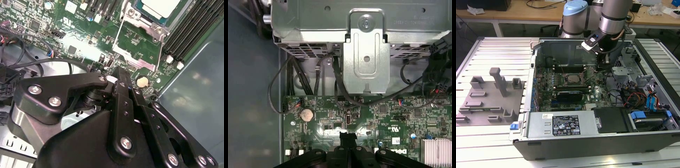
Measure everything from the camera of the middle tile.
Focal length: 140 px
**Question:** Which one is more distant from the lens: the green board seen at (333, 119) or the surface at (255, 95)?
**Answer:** green board seen at (333, 119)

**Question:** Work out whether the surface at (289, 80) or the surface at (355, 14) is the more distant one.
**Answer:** surface at (289, 80)

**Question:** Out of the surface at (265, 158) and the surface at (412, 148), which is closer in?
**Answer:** surface at (265, 158)

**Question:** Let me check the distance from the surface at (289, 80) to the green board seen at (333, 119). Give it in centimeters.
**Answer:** 10.1

